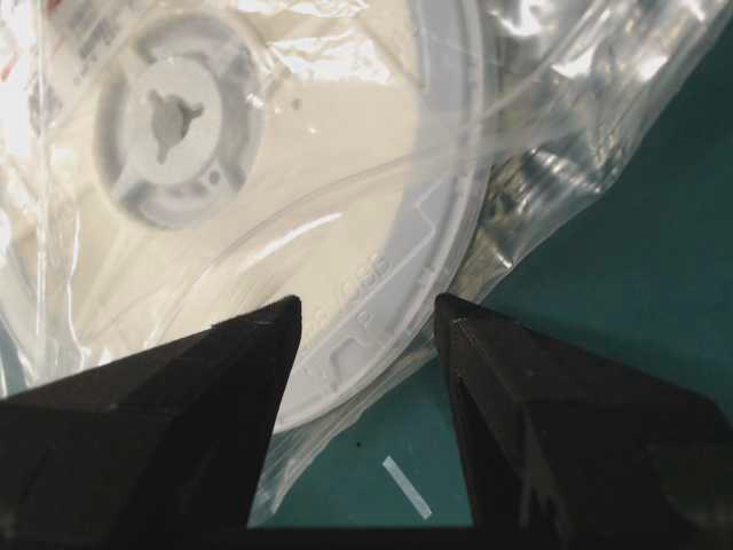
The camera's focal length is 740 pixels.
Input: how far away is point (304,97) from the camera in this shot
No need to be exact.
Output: 19 cm
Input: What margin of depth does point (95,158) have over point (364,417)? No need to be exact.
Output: 3 cm
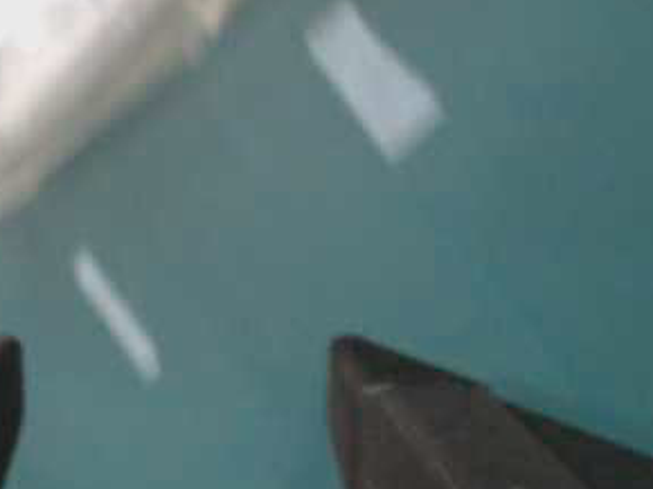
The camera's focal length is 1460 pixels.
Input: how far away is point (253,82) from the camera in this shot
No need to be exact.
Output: 19 cm
